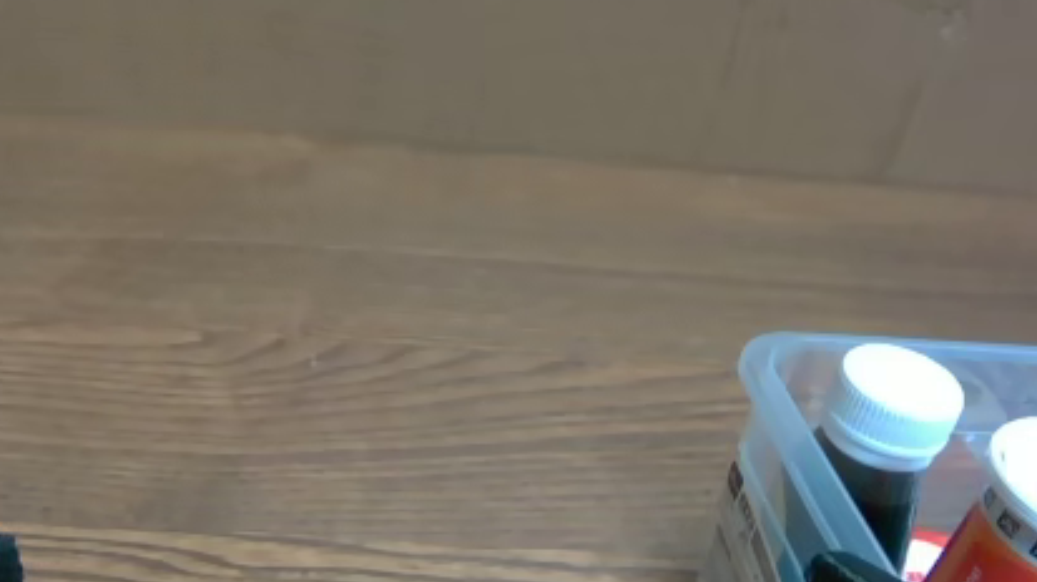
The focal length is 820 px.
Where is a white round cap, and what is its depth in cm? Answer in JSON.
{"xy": [892, 417], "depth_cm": 20.3}
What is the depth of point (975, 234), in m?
0.556
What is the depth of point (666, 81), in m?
0.575
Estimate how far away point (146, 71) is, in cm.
57.1
